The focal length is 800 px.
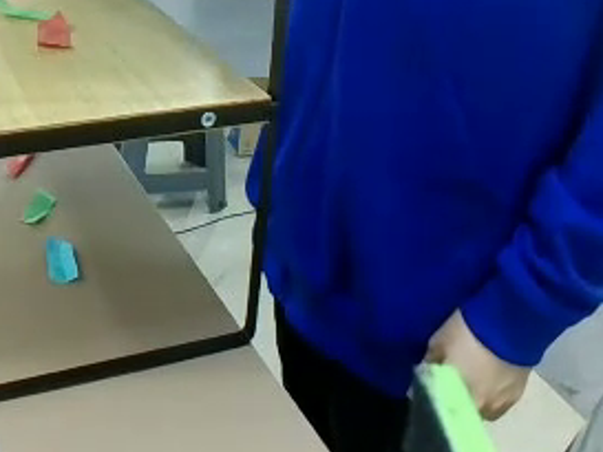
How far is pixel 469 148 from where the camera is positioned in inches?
18.14

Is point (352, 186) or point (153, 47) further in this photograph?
point (352, 186)

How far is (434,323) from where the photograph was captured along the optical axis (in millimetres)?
539

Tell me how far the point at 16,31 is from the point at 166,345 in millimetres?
216

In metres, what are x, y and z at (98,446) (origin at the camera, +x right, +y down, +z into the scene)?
(-0.104, 0.118, 0.398)

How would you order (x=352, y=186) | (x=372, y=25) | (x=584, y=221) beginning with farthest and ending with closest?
(x=352, y=186) > (x=372, y=25) > (x=584, y=221)

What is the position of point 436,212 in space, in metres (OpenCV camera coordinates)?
(0.085, -0.008, 0.495)

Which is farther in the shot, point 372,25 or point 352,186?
point 352,186

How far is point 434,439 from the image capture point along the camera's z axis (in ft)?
0.410

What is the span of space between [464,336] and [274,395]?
13.1 cm

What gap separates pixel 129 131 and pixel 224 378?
16.7 cm

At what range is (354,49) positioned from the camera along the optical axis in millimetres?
474

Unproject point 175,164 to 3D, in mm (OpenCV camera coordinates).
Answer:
(-395, -194, 2482)

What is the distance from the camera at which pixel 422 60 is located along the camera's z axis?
0.450 m

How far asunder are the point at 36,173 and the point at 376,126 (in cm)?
30.8

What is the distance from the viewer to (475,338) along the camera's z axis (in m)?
0.491

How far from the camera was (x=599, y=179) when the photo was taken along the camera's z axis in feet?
1.349

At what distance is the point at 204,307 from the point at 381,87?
18.2 centimetres

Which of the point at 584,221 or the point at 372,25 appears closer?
the point at 584,221

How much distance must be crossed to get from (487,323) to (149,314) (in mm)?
214

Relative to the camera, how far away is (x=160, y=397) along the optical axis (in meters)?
0.439

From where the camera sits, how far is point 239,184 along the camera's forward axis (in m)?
2.526

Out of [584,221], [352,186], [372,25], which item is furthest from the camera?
[352,186]
